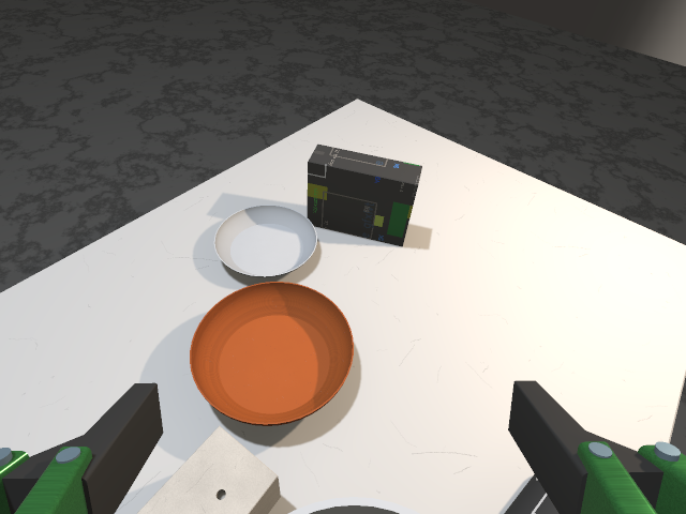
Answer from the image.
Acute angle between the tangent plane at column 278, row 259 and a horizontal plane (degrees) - 0 degrees
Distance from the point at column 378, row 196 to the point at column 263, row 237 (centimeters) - 13.7 cm
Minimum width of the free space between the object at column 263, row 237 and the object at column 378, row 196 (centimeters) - 0.5 cm
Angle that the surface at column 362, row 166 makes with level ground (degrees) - 1 degree
